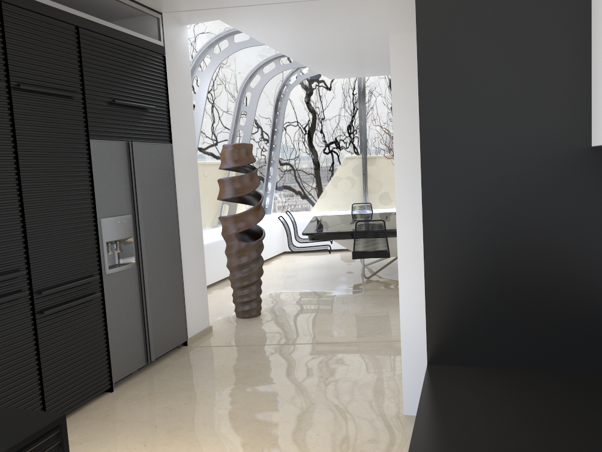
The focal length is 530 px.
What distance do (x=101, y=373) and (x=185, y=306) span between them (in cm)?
114

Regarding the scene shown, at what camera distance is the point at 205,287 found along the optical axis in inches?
202

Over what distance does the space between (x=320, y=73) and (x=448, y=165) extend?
641 cm

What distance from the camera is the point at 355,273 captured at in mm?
7702

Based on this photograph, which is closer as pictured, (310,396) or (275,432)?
(275,432)

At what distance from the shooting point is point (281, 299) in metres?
6.34

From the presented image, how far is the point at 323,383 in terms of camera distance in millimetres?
3773

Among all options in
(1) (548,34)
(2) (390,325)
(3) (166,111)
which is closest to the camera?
(1) (548,34)

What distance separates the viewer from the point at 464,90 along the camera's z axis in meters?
1.59

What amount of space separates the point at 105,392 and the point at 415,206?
2565 mm

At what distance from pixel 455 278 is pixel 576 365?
428 mm

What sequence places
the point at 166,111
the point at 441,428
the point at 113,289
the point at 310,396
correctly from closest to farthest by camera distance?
the point at 441,428, the point at 310,396, the point at 113,289, the point at 166,111

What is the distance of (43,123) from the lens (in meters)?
3.30

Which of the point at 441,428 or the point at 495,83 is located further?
the point at 495,83

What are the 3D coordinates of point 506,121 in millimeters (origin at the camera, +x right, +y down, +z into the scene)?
(604, -307, 1561)

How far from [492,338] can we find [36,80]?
299 cm

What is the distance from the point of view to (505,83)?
61.1 inches

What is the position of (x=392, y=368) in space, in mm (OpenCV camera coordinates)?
(687, 1065, 3979)

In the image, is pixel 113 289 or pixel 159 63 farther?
pixel 159 63

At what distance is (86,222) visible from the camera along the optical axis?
3632mm

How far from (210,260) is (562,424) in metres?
6.24

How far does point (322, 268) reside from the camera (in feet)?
27.2

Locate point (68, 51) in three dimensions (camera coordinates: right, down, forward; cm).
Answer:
(-152, -114, 350)
